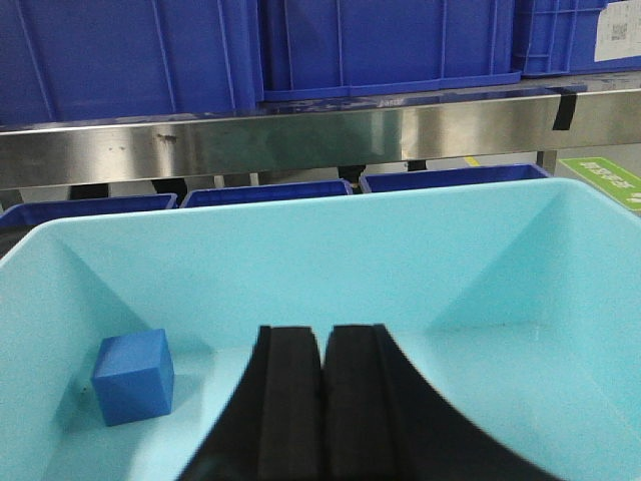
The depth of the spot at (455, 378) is 299 millimeters.
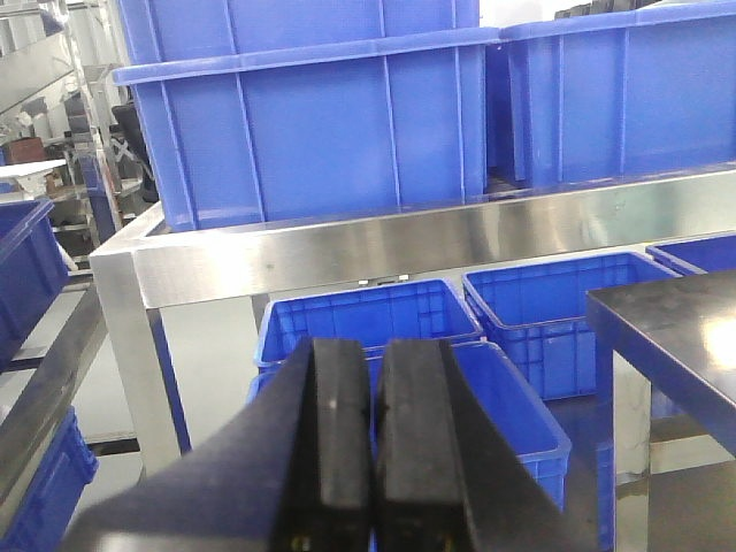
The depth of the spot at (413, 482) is 76 millimeters.
